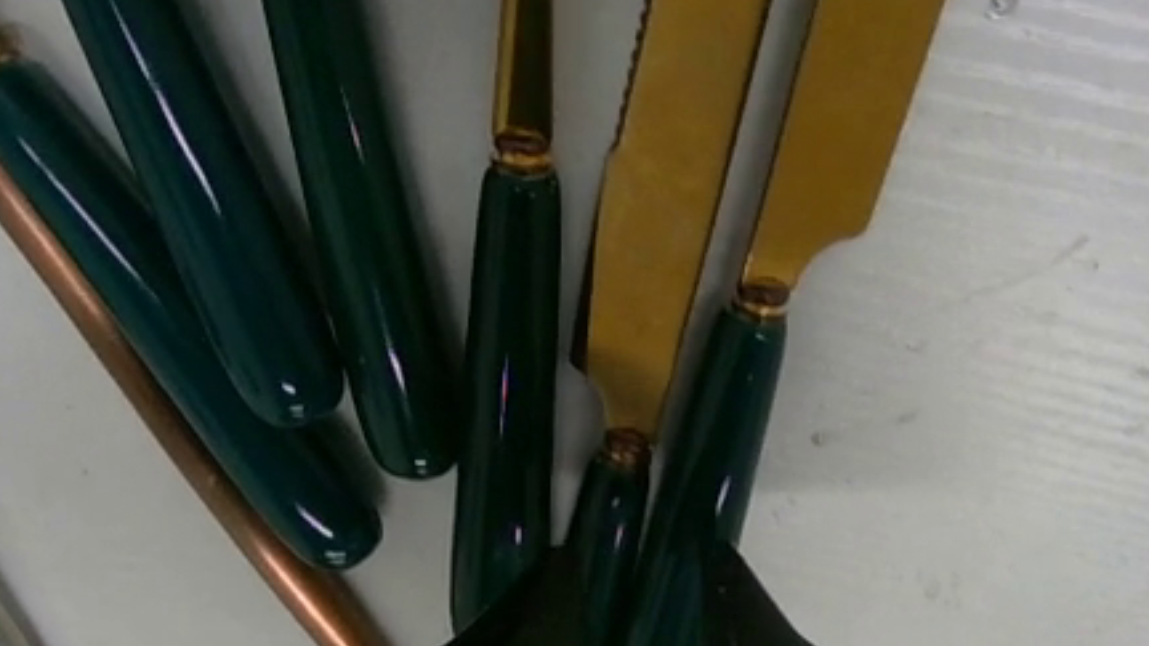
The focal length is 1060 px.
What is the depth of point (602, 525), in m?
0.164
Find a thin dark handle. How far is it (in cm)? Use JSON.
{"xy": [722, 429], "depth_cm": 15.2}
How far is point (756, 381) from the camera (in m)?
0.149
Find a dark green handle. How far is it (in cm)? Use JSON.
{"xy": [198, 168], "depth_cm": 13.4}
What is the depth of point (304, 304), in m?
0.145
